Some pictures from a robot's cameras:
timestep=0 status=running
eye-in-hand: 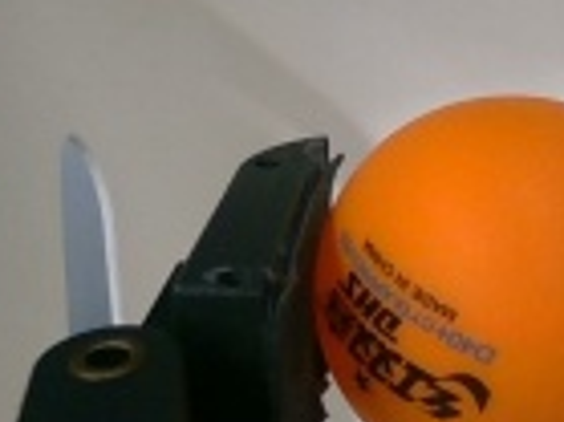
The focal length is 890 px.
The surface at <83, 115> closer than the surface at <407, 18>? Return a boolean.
True

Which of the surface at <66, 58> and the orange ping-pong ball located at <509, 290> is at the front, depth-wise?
The orange ping-pong ball located at <509, 290>

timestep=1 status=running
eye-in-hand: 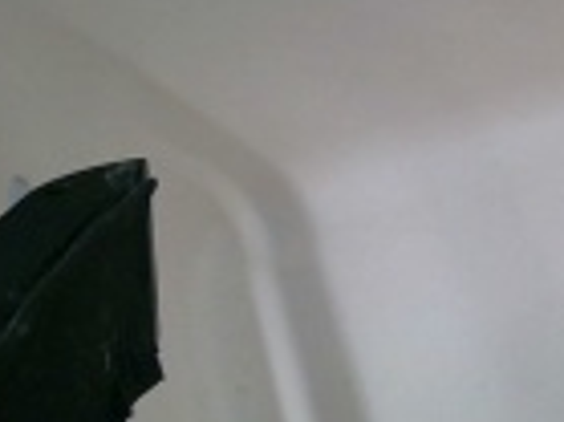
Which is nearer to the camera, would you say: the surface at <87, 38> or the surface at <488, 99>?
The surface at <87, 38>

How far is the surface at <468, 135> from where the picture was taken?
30.5 cm

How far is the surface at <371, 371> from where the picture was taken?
27.8 cm

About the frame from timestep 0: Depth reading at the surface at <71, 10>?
17.8 cm

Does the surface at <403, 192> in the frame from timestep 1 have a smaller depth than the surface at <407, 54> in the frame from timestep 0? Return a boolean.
False

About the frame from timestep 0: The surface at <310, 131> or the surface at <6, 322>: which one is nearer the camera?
The surface at <6, 322>

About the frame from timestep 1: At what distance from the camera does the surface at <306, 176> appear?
30.4 cm

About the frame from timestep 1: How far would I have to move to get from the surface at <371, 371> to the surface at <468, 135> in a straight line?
8.9 cm

